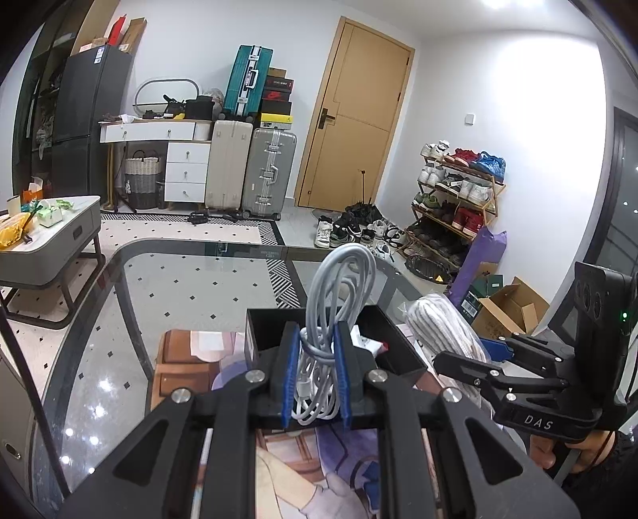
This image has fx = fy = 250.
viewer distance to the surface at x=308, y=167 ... 2333 mm
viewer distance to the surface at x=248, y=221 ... 1862 mm
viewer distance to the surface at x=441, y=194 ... 1714 mm
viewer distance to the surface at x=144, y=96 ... 1341 mm
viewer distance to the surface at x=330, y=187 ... 2513 mm
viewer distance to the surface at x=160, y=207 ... 1685 mm
